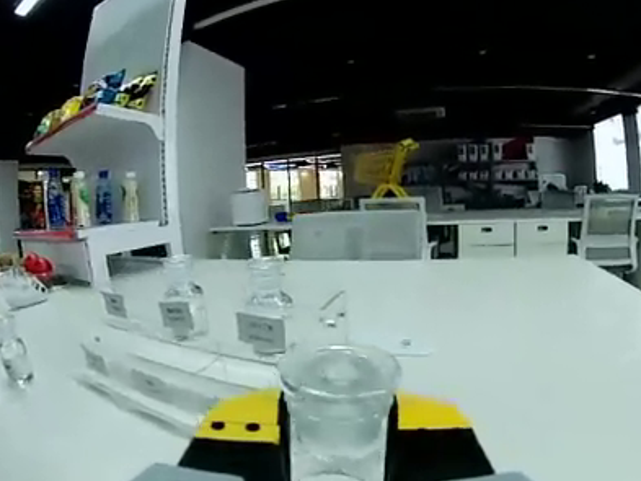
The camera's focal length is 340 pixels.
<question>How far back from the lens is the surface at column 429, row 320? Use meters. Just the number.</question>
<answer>0.544</answer>
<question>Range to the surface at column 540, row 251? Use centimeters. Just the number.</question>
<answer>200.7</answer>
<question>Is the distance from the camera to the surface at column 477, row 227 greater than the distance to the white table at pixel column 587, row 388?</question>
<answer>Yes</answer>
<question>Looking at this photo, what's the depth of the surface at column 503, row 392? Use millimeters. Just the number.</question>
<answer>306</answer>
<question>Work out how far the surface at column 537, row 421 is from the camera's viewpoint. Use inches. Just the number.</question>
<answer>9.6</answer>
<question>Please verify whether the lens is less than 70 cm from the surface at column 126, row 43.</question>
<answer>No</answer>
